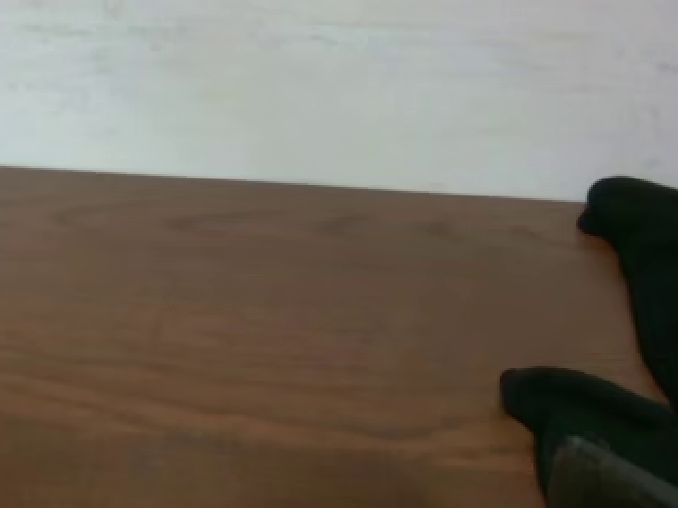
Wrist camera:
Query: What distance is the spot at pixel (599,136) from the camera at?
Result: 60.6 cm.
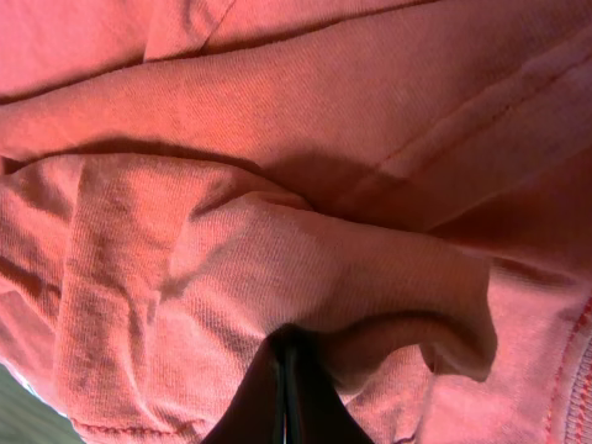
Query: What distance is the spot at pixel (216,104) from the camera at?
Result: 10.2 cm.
